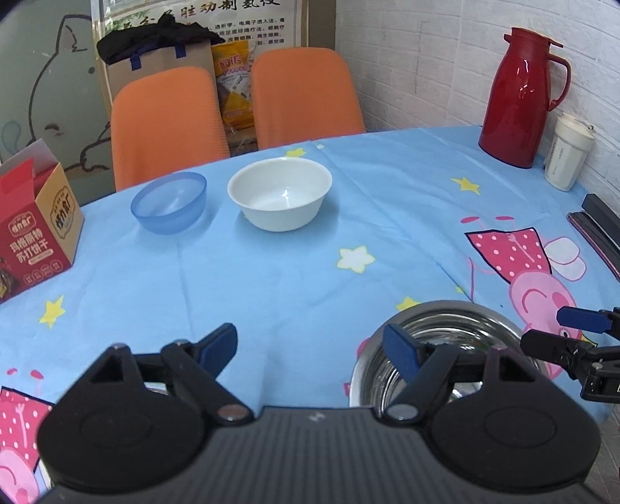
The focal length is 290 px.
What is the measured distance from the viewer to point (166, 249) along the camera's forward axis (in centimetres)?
29.6

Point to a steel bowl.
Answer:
(457, 341)

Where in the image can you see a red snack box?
(35,229)

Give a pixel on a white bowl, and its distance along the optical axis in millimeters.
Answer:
(279, 193), 358 millimeters

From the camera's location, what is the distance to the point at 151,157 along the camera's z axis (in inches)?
28.11

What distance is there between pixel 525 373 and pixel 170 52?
120.2cm

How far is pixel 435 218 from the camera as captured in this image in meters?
0.334

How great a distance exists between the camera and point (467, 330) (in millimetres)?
180

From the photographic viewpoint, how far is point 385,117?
0.990m

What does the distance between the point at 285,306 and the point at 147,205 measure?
231 mm

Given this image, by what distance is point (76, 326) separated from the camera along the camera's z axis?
0.704ft

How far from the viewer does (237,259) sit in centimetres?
28.6

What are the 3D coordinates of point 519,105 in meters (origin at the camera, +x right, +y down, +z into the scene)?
(0.382, -0.291, 0.396)

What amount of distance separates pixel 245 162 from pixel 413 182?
26.2 cm

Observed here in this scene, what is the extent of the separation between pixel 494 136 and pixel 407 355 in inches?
21.89

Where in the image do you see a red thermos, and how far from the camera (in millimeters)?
(519,97), 387 millimeters

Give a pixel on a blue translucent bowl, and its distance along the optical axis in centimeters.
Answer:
(169, 202), 35.0 centimeters

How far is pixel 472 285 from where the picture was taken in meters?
0.259

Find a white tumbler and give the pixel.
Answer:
(568,153)

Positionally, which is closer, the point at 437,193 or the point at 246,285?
the point at 246,285

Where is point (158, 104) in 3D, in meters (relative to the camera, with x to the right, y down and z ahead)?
(-0.463, -0.439, 0.649)

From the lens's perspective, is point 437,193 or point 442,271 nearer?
point 442,271

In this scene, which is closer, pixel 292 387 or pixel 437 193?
pixel 292 387
